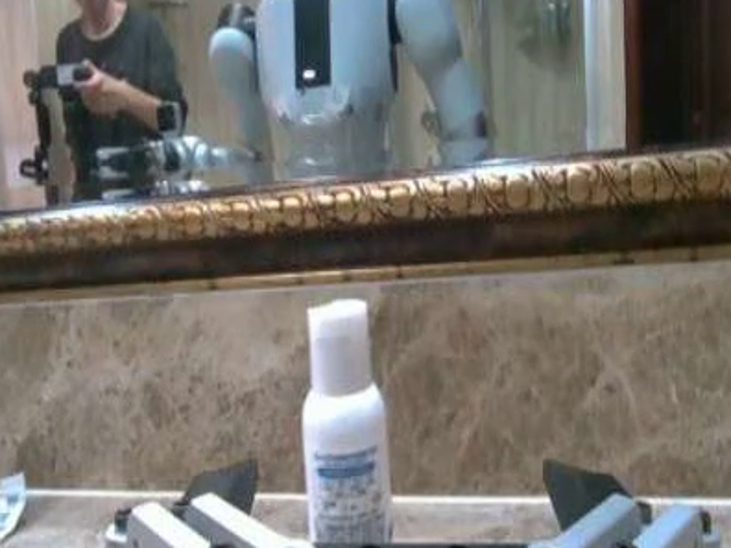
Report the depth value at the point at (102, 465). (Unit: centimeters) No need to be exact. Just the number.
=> 50
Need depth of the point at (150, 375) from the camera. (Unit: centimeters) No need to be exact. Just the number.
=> 48
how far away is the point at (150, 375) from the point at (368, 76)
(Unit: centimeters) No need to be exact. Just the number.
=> 82
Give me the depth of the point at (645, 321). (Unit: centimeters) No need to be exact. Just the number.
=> 40
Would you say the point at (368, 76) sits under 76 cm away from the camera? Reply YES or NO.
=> NO
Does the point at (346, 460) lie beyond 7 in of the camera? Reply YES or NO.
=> YES
